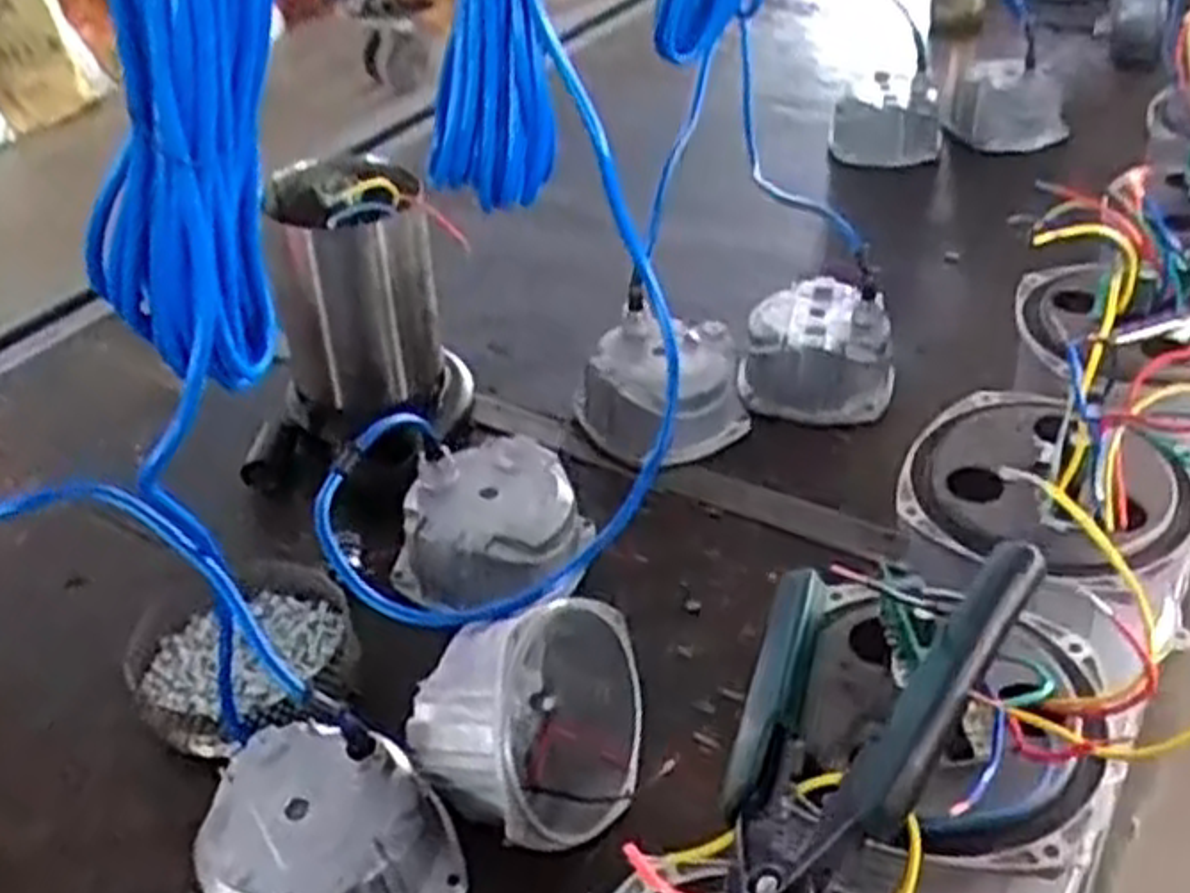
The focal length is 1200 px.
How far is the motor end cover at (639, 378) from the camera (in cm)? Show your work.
Opposite edges: (574, 416), (750, 416)
Physical size: about 14.5 cm
Size in pixels = 750 - 574 = 176 px
Depth = focal length * physical size / size in pixels = 1200 * 14.5 / 176 = 98.9 cm
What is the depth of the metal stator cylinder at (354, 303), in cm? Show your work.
Opposite edges: (340, 156), (366, 417)
Physical size: about 21.0 cm
Size in pixels = sqrt((366 - 340)^2 + (417 - 156)^2) = 262 px
Depth = focal length * physical size / size in pixels = 1200 * 21.0 / 262 = 96.2 cm
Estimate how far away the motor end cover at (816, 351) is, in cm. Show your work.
Opposite edges: (738, 368), (895, 369)
Physical size: about 13.3 cm
Size in pixels = sqrt((895 - 738)^2 + (369 - 368)^2) = 157 px
Depth = focal length * physical size / size in pixels = 1200 * 13.3 / 157 = 101.7 cm
